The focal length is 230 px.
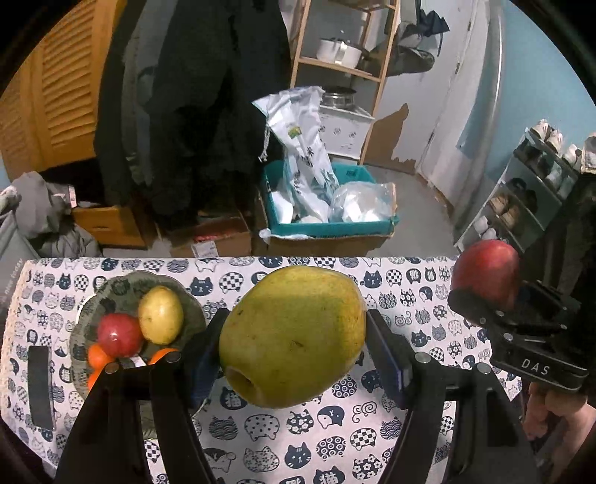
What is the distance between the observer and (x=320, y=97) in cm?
50.9

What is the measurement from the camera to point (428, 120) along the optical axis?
1.38m

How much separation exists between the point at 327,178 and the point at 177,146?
39.4 cm

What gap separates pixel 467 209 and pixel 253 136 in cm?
147.3

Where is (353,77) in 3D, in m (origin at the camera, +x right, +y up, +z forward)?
(0.249, 0.765, 0.768)

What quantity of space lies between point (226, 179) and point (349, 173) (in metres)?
0.41

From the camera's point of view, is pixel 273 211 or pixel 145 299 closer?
pixel 145 299

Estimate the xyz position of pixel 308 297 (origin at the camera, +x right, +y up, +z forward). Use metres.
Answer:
(0.005, -0.018, 0.086)

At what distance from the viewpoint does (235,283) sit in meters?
0.35

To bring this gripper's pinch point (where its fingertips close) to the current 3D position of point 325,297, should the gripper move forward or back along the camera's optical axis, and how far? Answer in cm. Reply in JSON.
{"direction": "back", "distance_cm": 4.3}

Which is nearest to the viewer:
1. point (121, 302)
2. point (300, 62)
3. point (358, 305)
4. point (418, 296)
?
point (358, 305)

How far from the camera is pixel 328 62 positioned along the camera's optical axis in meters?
0.55

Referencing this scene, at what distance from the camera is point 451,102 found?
3.905 feet

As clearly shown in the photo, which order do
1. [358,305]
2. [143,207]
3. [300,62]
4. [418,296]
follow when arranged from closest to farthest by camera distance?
1. [358,305]
2. [418,296]
3. [300,62]
4. [143,207]

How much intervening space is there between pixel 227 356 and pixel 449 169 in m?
1.97

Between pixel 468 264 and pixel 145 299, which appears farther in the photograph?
pixel 145 299

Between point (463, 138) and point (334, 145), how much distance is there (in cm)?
135.8

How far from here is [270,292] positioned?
0.09 m

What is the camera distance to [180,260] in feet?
1.19

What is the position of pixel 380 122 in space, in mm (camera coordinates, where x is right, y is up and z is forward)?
(618, 942, 1403)

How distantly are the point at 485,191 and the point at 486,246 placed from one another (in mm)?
1484

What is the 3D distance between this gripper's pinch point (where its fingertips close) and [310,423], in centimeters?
21.9

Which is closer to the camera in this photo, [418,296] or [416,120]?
[418,296]

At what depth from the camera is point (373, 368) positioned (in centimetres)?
31.2

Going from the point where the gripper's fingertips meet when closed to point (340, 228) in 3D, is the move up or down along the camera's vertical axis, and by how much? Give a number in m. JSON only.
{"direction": "up", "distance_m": 0.090}

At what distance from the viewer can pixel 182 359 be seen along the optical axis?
0.07m

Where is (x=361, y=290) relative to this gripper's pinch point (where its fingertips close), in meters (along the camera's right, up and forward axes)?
(0.119, -0.037, 0.269)
